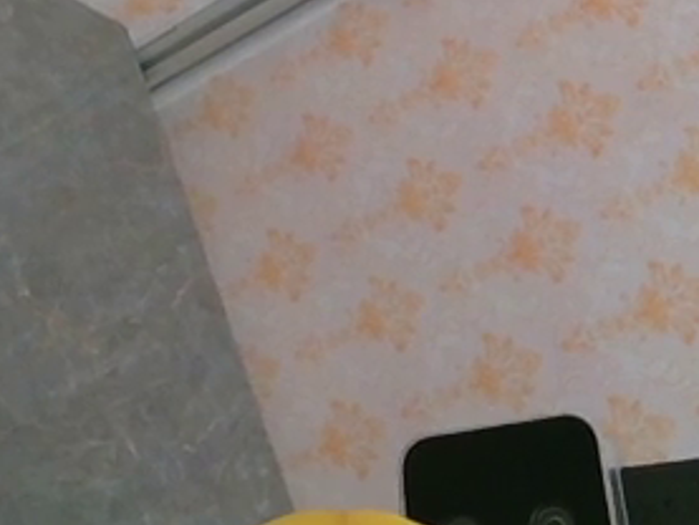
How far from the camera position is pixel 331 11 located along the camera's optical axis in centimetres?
77.8

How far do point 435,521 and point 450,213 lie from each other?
1.759 feet

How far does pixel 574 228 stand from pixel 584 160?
0.049 meters

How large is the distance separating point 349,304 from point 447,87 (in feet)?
0.584

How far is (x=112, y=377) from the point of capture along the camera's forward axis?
550 mm

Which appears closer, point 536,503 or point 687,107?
point 536,503

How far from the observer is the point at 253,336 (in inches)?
30.44

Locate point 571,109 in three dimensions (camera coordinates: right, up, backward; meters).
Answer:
(0.157, 0.109, -0.702)

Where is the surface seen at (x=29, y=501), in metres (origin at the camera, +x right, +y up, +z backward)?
(-0.144, -0.107, -0.451)

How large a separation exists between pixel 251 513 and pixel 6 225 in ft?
0.777

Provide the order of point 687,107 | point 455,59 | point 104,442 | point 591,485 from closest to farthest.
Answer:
point 591,485
point 104,442
point 687,107
point 455,59

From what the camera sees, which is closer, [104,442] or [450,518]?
[450,518]

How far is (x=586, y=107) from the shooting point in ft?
2.291

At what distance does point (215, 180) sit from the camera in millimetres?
802

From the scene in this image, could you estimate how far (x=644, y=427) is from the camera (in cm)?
66.3

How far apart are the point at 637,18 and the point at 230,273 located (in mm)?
359

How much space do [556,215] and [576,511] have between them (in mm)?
523

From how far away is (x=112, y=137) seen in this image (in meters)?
0.672

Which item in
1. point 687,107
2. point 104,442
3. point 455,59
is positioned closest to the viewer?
point 104,442

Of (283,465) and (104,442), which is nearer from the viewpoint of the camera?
(104,442)

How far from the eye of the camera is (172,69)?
2.605 ft

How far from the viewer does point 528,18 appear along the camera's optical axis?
28.36 inches

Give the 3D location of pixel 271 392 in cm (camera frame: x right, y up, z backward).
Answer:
(-6.0, -9.8, -76.2)
